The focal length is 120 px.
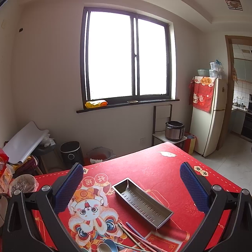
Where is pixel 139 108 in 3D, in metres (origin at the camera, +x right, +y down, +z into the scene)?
(0.178, -0.235, 1.550)

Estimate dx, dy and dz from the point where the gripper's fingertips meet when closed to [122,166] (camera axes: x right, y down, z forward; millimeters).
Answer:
(-26, 201, 549)

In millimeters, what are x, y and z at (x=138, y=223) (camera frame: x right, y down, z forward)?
(46, 370, 339)

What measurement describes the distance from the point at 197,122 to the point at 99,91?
64.12 inches

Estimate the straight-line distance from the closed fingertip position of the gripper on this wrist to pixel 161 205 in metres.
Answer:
0.39

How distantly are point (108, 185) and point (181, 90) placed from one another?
185.1cm

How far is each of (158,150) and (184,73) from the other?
1.60 m

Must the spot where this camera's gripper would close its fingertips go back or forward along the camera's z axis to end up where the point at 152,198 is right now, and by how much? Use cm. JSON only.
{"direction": "forward", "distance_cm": 28.7}

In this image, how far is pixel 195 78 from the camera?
64.28 inches

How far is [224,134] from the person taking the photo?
5.894ft

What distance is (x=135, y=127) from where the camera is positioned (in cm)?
161.4

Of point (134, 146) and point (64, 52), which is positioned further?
point (134, 146)

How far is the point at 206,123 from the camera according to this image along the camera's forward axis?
161.0cm

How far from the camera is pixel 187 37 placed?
4.990ft

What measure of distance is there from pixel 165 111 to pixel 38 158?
5.774ft

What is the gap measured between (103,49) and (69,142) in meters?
1.18

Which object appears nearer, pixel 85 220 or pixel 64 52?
pixel 85 220

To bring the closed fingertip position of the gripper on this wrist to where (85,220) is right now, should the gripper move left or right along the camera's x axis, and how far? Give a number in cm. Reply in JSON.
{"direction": "left", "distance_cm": 17.3}

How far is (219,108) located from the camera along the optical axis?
1.46 m

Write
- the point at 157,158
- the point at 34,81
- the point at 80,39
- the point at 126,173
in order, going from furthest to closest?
the point at 80,39, the point at 34,81, the point at 157,158, the point at 126,173

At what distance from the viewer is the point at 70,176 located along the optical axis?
0.09 metres

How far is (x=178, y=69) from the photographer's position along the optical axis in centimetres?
164.4

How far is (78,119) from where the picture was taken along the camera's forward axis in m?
1.26

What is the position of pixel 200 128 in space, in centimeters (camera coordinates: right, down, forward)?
(125.0, 4.4, 174.3)

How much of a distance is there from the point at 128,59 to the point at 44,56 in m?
1.04

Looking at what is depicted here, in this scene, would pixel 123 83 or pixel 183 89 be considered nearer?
pixel 123 83

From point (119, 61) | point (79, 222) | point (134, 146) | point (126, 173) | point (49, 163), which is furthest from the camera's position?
point (134, 146)
